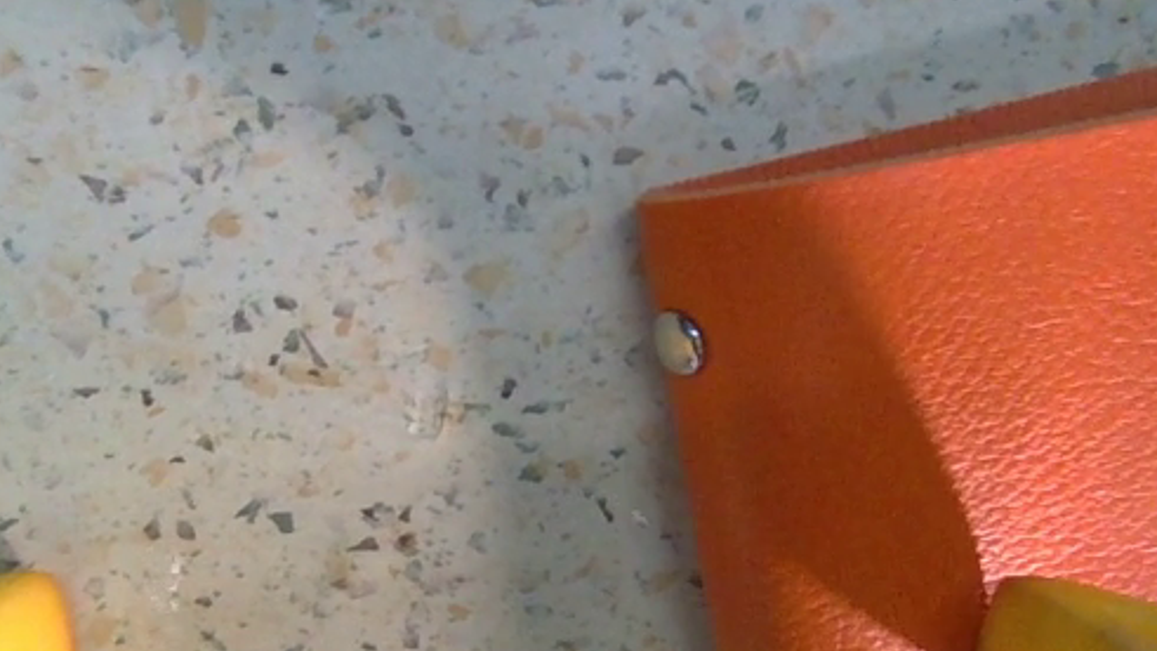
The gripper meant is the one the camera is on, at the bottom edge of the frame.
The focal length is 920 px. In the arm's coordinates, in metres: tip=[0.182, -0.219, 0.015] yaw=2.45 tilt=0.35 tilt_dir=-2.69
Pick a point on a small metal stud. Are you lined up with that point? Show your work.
Small metal stud: at (679, 338)
Spot straight below the gripper: (512, 595)
Error right in the image ≈ 0.016 m
Error up in the image ≈ 0.030 m
Image right, in the arm's axes = (cos(yaw), sin(yaw)) = (cos(2.45), sin(2.45)) = (-0.770, 0.638)
Image up, in the arm's axes = (-sin(yaw), cos(yaw)) = (-0.638, -0.770)
Move = error right × image right + error up × image up = 0.016 × (-0.770, 0.638) + 0.030 × (-0.638, -0.770) = (-0.031, -0.013) m
Goal = tip + move = (0.182, -0.219) + (-0.031, -0.013) = (0.151, -0.232) m
Length of the move = √((-0.031)² + (-0.013)²) = 0.034 m
Lined up (within 0.02 m)? 0.034 ≥ 0.02, so no
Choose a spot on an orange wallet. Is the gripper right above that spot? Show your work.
Orange wallet: at (983, 324)
Spot straight below the gripper: (512, 595)
Error right in the image ≈ 0.041 m
Error up in the image ≈ 0.032 m
Image right, in the arm's axes = (cos(yaw), sin(yaw)) = (cos(2.45), sin(2.45)) = (-0.770, 0.638)
Image up, in the arm's axes = (-sin(yaw), cos(yaw)) = (-0.638, -0.770)
Move = error right × image right + error up × image up = 0.041 × (-0.770, 0.638) + 0.032 × (-0.638, -0.770) = (-0.052, 0.002) m
Goal = tip + move = (0.182, -0.219) + (-0.052, 0.002) = (0.130, -0.217) m
Length of the move = √((-0.052)² + 0.002²) = 0.052 m
Lined up (within 0.02 m)? 0.052 ≥ 0.02, so no
